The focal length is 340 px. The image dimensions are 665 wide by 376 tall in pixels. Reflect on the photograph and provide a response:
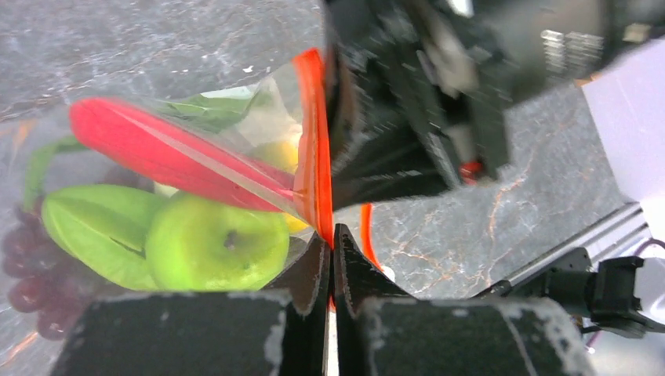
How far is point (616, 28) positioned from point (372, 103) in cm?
7.2

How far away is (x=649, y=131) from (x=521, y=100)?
681mm

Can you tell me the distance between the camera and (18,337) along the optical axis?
0.267m

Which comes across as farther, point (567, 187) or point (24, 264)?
point (567, 187)

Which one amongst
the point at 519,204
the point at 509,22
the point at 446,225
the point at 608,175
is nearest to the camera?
the point at 509,22

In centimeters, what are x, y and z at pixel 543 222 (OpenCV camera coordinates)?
(32.3, 5.2, 52.8)

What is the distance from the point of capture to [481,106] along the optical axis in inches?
3.84

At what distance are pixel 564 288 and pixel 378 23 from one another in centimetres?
52.0

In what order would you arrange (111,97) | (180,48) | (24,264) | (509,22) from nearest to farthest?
(509,22) → (24,264) → (111,97) → (180,48)

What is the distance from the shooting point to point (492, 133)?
0.110 m

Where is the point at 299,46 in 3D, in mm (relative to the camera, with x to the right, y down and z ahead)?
(-46, -171, 405)

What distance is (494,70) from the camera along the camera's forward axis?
84 millimetres

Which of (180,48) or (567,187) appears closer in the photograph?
(180,48)

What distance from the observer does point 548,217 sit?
534 millimetres

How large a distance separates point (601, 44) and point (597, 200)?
0.627m

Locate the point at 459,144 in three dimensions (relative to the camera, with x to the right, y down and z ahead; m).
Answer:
(0.045, -0.016, 0.124)

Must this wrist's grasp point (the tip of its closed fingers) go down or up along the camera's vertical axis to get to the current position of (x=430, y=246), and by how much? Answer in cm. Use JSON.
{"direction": "down", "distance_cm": 5.5}

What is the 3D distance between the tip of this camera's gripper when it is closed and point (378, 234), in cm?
26.7

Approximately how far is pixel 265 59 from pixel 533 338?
1.319 feet

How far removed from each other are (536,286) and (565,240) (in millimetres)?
113

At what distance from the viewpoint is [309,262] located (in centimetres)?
9.8

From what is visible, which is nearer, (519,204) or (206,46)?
(206,46)

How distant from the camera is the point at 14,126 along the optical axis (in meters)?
0.286

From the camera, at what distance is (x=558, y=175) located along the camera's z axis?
0.560 meters

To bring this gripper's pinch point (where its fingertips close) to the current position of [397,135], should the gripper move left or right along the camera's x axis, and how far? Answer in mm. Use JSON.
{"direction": "right", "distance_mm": 26}

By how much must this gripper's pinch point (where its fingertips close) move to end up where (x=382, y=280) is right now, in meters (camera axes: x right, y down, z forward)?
(0.013, 0.005, -0.063)

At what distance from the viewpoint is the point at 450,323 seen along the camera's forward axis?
0.108 ft
